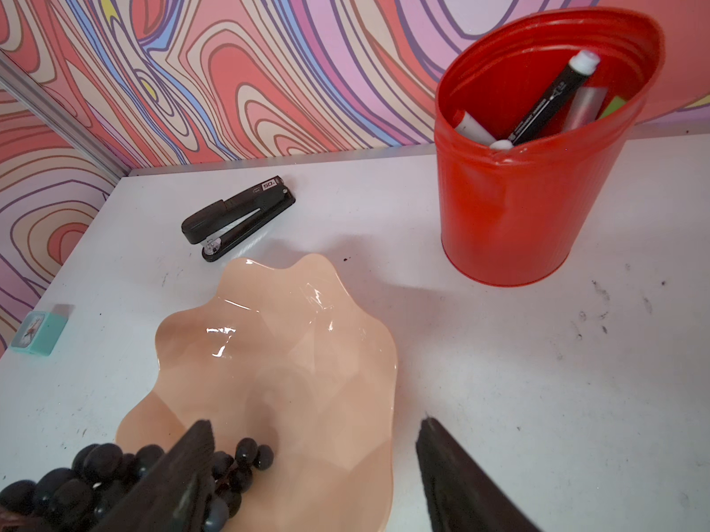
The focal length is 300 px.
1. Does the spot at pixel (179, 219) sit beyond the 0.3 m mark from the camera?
Yes
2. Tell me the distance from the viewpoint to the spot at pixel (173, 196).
Roughly 0.512 m
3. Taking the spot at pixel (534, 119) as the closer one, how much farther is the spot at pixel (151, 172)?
Roughly 0.376 m
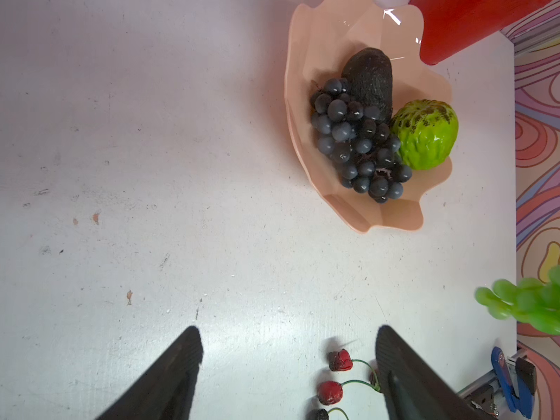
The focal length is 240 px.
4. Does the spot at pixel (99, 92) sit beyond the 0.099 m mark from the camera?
Yes
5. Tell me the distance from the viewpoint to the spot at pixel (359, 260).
Roughly 0.314 m
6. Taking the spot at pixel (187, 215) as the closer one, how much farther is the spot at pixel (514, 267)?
Roughly 0.328 m
